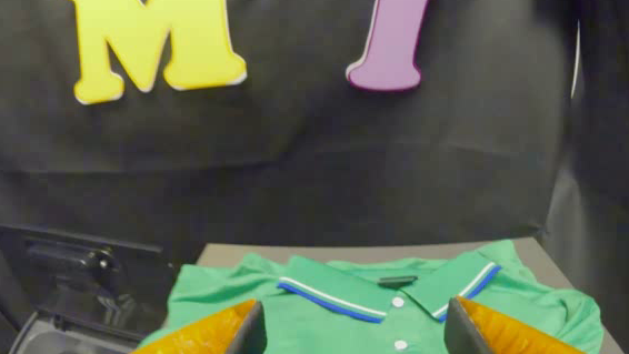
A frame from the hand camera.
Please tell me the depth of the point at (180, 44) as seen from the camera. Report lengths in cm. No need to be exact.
About 58 centimetres.
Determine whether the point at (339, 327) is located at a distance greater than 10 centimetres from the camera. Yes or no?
Yes.
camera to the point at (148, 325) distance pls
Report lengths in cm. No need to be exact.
About 45 centimetres.
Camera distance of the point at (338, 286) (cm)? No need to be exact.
About 28 centimetres.
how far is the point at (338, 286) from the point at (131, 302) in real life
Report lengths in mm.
About 337 millimetres.
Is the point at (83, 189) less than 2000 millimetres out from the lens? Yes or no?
Yes.
